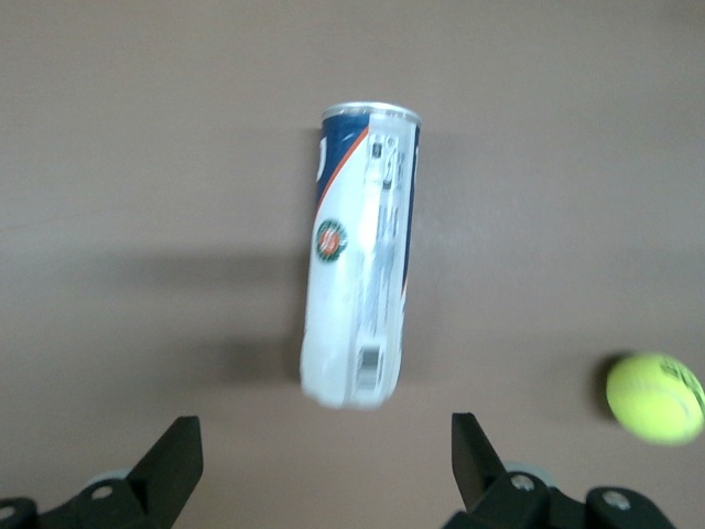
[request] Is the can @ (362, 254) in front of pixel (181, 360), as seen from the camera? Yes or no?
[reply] Yes.
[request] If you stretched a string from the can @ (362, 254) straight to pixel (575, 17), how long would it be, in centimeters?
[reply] Approximately 28.0 cm.
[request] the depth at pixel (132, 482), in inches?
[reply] Approximately 4.4 in.
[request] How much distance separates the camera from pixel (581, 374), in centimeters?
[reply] Approximately 37.2 cm.
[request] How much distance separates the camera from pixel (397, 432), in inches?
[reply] Approximately 14.5 in.
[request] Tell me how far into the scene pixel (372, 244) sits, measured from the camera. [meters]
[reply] Approximately 0.289 m.
